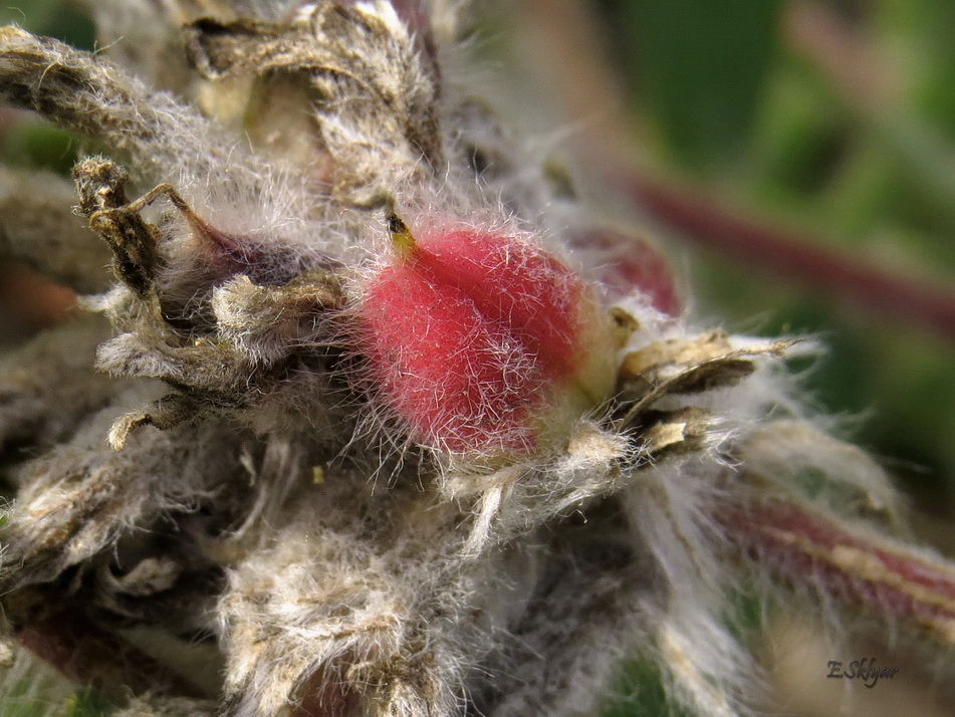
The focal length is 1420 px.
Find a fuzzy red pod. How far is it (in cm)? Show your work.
Location: (482, 339)
Opposite edges: (370, 283), (601, 400)
Size in the image = √((601 - 370)² + (400 - 283)²) = 259 px
Physical size ≈ 1.3 cm
Depth = focal length × physical size / size in the image = 1420 × 1.3 / 259 = 7.1 cm
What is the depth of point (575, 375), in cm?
7.3
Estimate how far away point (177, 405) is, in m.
0.071
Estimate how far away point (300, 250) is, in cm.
7.4
